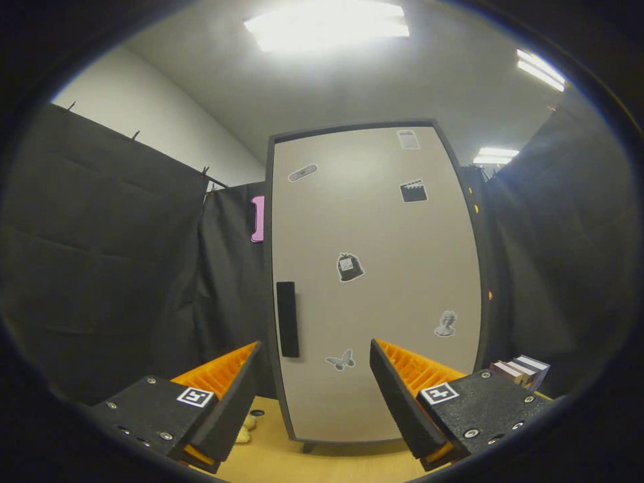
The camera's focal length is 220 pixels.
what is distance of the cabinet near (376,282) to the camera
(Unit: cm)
Estimated at 31.6 centimeters.
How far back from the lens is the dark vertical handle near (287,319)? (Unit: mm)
Roughly 321 millimeters.
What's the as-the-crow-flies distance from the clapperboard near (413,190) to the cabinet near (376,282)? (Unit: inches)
The distance is about 7.2 inches.
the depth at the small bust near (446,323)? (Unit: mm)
That's 279 millimeters.
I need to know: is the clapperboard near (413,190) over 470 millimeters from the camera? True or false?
False
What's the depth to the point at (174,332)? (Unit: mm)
It's about 920 millimeters away.
